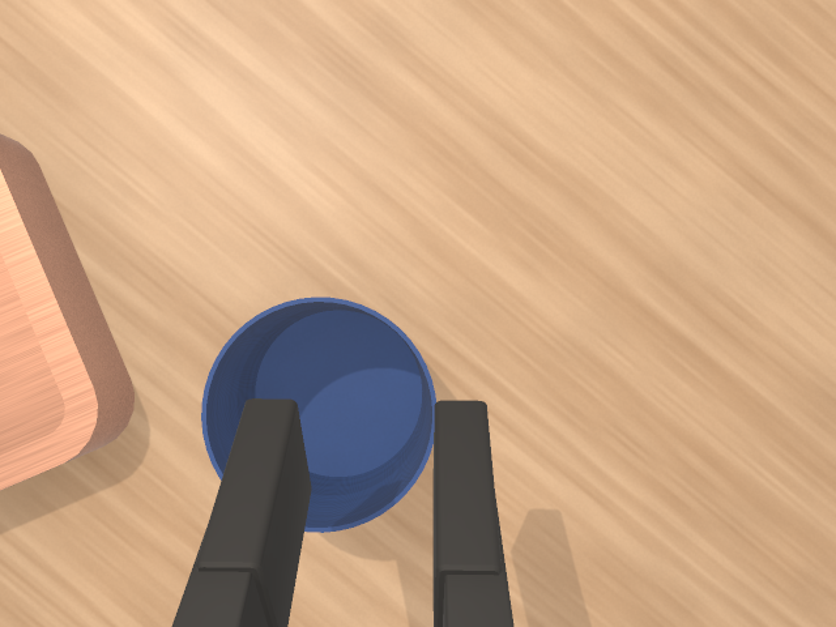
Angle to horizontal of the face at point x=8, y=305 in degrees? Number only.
0
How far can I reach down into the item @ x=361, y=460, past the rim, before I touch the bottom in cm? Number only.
4.3
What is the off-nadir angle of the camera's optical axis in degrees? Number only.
1
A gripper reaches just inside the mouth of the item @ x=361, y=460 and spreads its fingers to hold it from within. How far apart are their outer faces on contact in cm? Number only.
5.2
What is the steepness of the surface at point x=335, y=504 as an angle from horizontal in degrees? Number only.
88
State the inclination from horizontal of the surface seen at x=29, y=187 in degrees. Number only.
90
